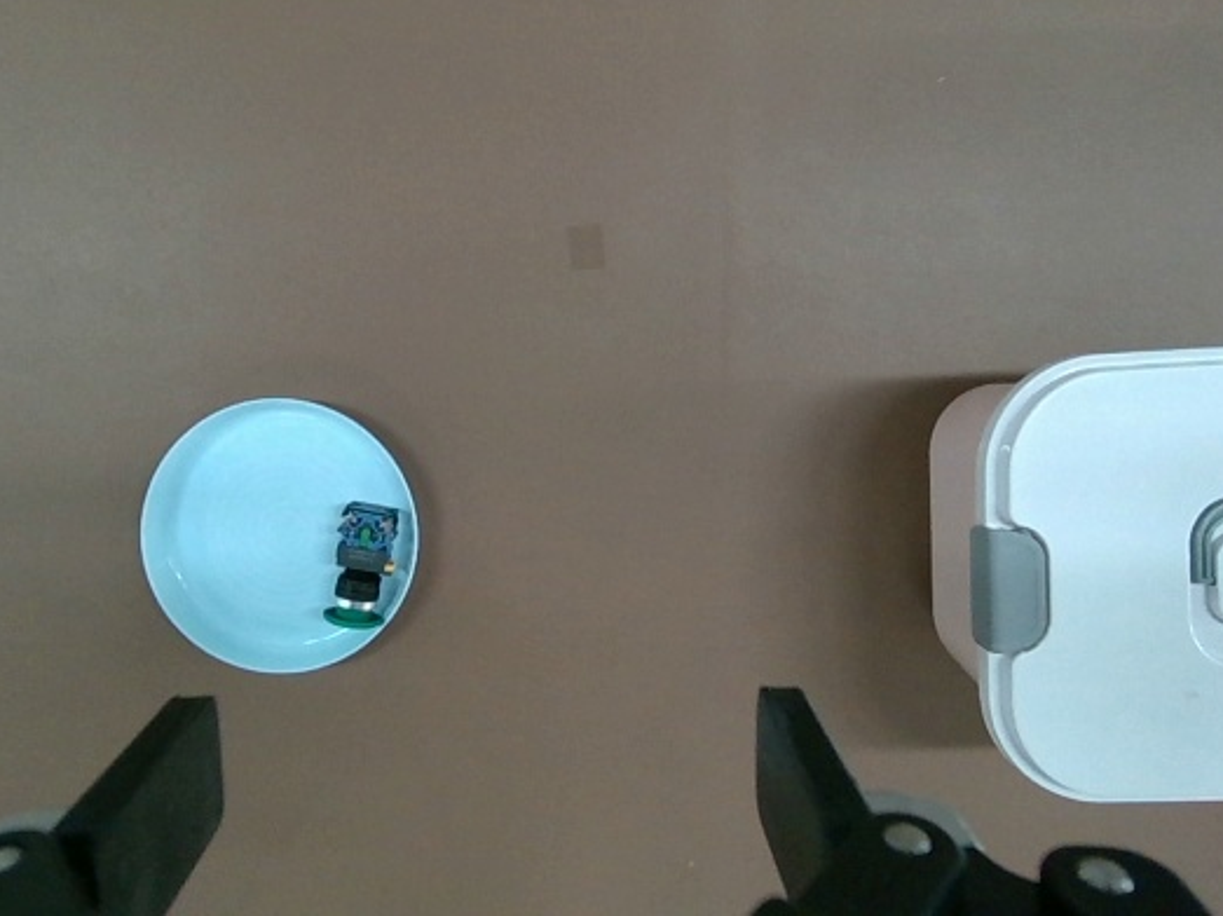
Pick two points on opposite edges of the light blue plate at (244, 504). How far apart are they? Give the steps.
Physical size: about 18.3 cm
Opposite edges: (279, 399), (279, 671)
Size in pixels = 671 - 399 = 272 px
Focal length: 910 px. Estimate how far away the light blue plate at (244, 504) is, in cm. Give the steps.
Depth = focal length * physical size / size in pixels = 910 * 18.3 / 272 = 61.2 cm
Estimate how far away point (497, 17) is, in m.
0.61
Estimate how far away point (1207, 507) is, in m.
0.46
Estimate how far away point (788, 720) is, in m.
0.13
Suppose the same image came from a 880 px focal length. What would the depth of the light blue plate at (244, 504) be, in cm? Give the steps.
Depth = focal length * physical size / size in pixels = 880 * 18.3 / 272 = 59.2 cm
